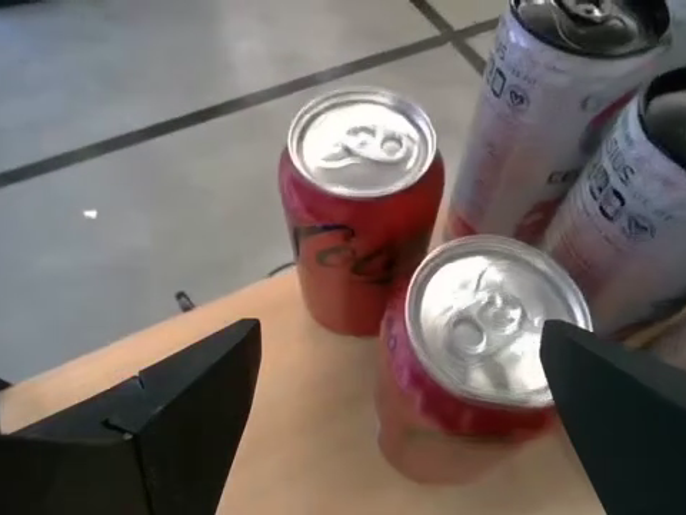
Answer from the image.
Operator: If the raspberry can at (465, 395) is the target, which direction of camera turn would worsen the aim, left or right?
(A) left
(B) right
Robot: A
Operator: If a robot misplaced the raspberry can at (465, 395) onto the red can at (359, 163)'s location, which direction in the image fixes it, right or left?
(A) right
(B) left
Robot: A
